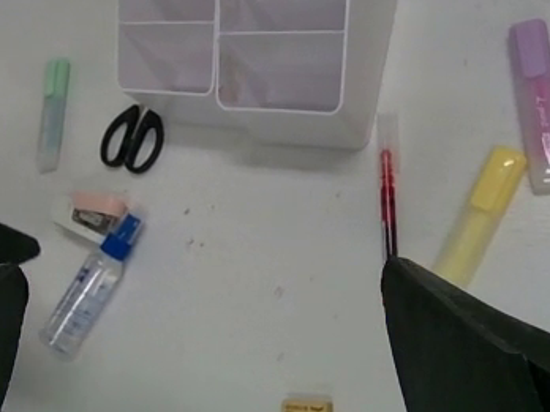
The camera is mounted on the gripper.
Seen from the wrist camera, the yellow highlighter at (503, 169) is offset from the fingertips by 18.4 centimeters right.
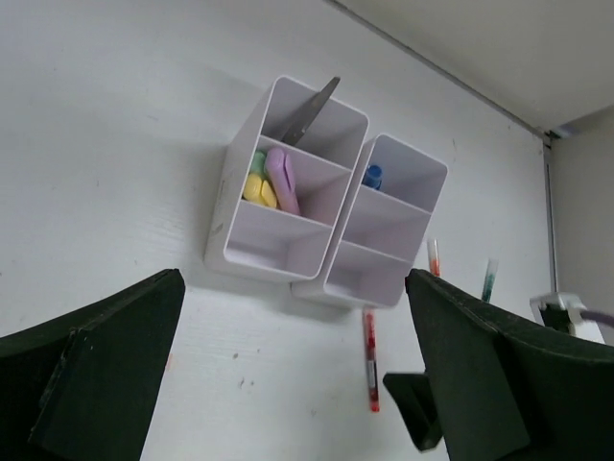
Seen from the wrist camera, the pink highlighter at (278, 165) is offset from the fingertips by 1.9 centimeters left.
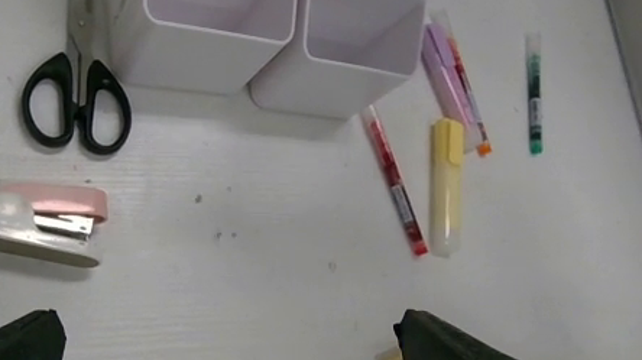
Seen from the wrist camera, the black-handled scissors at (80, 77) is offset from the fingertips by 9.9 centimeters left.
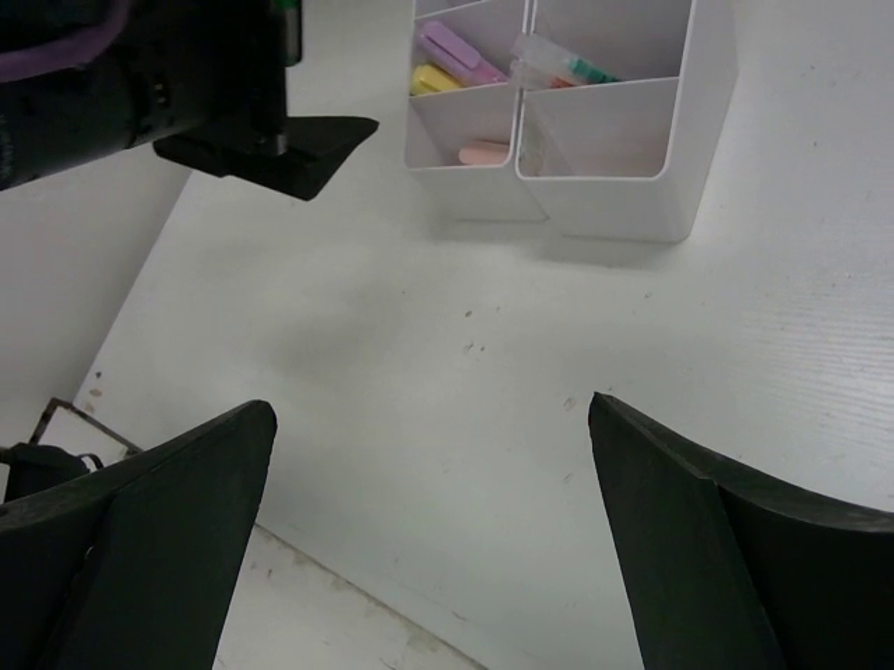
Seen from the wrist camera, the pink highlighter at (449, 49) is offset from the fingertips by 0.6 centimeters right.
